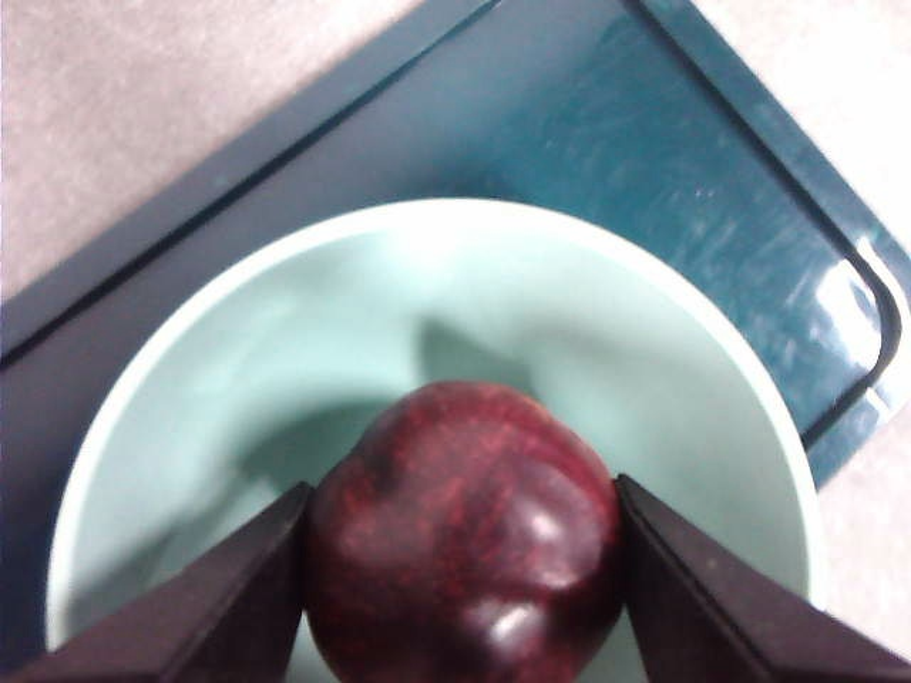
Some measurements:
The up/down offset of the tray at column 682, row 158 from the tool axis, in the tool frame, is 5.6 centimetres up.
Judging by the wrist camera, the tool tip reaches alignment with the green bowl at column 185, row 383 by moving up.
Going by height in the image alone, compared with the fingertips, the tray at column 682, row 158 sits higher.
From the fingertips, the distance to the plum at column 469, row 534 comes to 2.7 centimetres.
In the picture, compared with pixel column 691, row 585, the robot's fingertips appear higher.
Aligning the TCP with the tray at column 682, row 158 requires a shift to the right.
